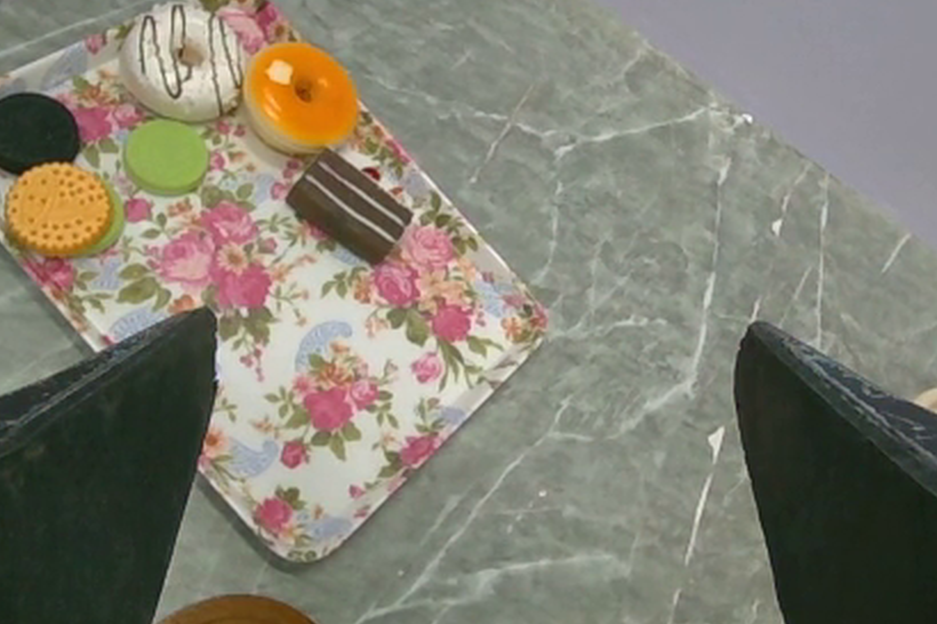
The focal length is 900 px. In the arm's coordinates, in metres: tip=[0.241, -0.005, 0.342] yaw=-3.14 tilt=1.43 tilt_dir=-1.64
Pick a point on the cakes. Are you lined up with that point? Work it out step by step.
Cakes: pixel (302, 94)
Spot straight below the gripper: (160, 593)
Offset right in the picture ≈ 0.020 m
Offset up in the picture ≈ 0.275 m
Picture right, in the arm's axes = (cos(yaw), sin(yaw)) = (cos(-3.14), sin(-3.14)) = (-1.000, -0.002)
Picture up, in the arm's axes = (-sin(yaw), cos(yaw)) = (0.002, -1.000)
Move = offset right × picture right + offset up × picture up = 0.020 × (-1.000, -0.002) + 0.275 × (0.002, -1.000) = (-0.019, -0.275) m
New position = tip + move = (0.241, -0.005) + (-0.019, -0.275) = (0.222, -0.280) m
Length of the move = √((-0.019)² + (-0.275)²) = 0.276 m
Lined up (within 0.02 m)? 0.276 ≥ 0.02, so no
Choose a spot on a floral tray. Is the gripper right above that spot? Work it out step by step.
Floral tray: pixel (355, 389)
Spot straight below the gripper: (160, 593)
Offset right in the picture ≈ 0.079 m
Offset up in the picture ≈ 0.111 m
Picture right, in the arm's axes = (cos(yaw), sin(yaw)) = (cos(-3.14), sin(-3.14)) = (-1.000, -0.002)
Picture up, in the arm's axes = (-sin(yaw), cos(yaw)) = (0.002, -1.000)
Move = offset right × picture right + offset up × picture up = 0.079 × (-1.000, -0.002) + 0.111 × (0.002, -1.000) = (-0.079, -0.111) m
New position = tip + move = (0.241, -0.005) + (-0.079, -0.111) = (0.162, -0.116) m
Length of the move = √((-0.079)² + (-0.111)²) = 0.136 m
Lined up (within 0.02 m)? 0.136 ≥ 0.02, so no
